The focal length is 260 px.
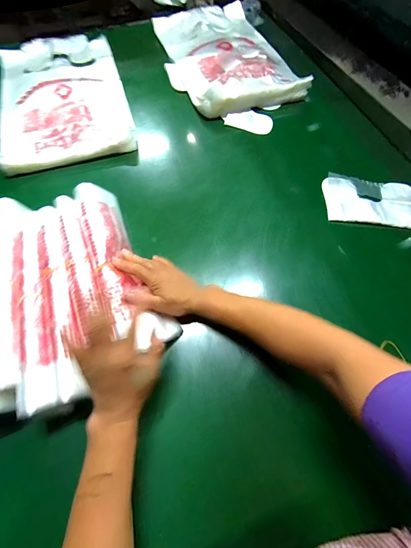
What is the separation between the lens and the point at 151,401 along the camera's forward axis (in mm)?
382

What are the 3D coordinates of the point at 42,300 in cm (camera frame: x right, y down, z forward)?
(-23.1, 3.7, 36.4)

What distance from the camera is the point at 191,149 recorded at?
582mm

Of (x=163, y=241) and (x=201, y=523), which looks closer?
(x=201, y=523)

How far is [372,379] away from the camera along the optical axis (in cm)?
26.2

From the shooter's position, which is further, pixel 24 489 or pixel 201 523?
pixel 24 489

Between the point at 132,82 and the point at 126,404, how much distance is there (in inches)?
30.13

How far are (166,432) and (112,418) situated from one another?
11.6cm

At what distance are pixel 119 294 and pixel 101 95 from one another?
0.572m

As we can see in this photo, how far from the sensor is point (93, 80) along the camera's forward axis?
0.664 metres

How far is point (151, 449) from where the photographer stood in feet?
1.166

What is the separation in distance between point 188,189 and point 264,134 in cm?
24.5

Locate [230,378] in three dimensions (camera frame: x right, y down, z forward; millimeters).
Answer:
(38, 159, 396)

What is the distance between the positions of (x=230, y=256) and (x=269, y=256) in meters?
0.074

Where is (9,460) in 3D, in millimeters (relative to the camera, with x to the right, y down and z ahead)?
(-291, 277, 386)

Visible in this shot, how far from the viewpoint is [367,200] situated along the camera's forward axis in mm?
516

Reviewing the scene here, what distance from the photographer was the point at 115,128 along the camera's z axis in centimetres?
60.1

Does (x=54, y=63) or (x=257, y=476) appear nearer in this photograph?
(x=257, y=476)

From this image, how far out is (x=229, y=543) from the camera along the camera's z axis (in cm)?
32.4

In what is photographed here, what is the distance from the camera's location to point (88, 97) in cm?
63.3

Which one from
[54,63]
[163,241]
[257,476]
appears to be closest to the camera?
[257,476]

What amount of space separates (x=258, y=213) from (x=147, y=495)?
479mm

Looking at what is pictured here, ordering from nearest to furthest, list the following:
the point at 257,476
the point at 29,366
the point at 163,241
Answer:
1. the point at 29,366
2. the point at 257,476
3. the point at 163,241
